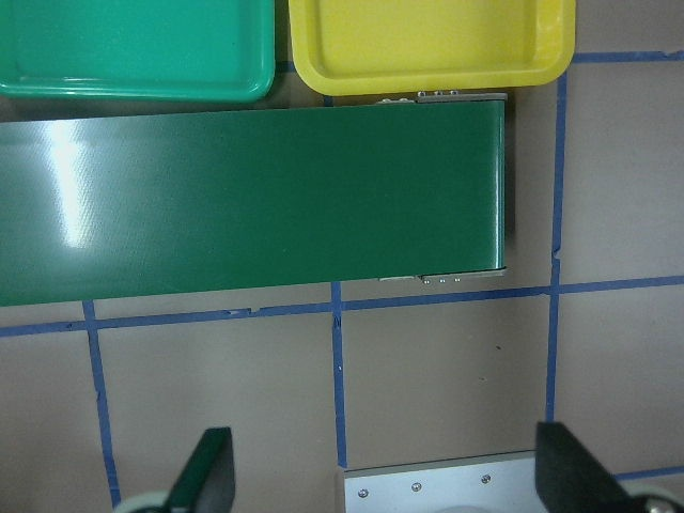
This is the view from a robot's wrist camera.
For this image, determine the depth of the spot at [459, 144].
I'd say 16.9 inches.
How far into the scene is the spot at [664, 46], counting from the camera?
The spot at [664, 46] sits about 19.8 inches away.
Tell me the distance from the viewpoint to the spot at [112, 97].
I'd estimate 17.1 inches.
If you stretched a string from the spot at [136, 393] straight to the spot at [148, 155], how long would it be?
Best guess: 10.0 inches.
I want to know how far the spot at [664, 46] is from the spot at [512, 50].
Somewhere around 6.4 inches.
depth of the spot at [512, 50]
I'd estimate 19.1 inches.
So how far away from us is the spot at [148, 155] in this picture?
Looks like 15.9 inches.
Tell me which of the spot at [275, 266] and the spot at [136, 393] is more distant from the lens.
The spot at [136, 393] is farther.
